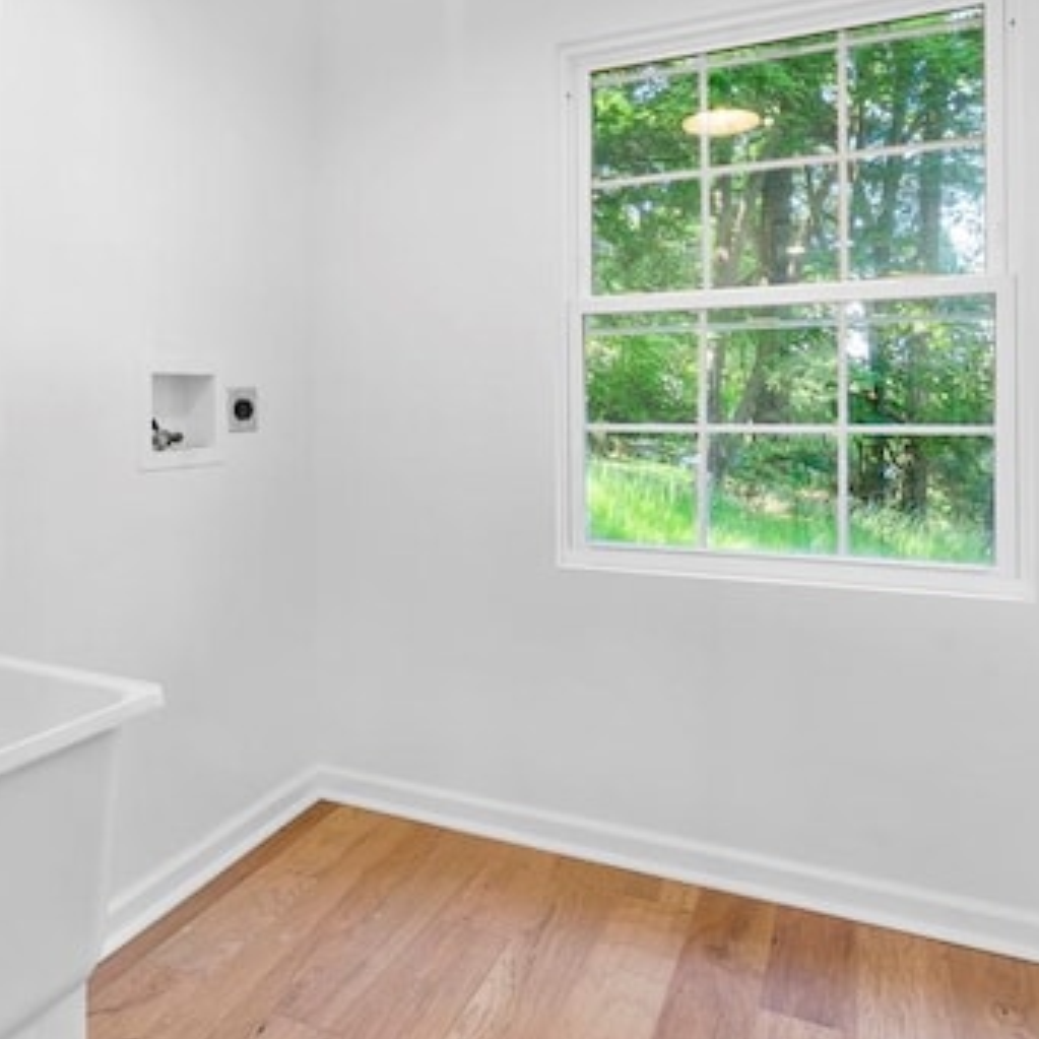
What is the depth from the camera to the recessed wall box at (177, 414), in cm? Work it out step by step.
Edges: (181, 371), (181, 466)
Real size across the view ≈ 23.8 cm
Apparent size = 466 - 371 = 95 px
Focal length ≈ 940 px
Depth = focal length · real size / apparent size = 940 · 23.8 / 95 = 235.5 cm
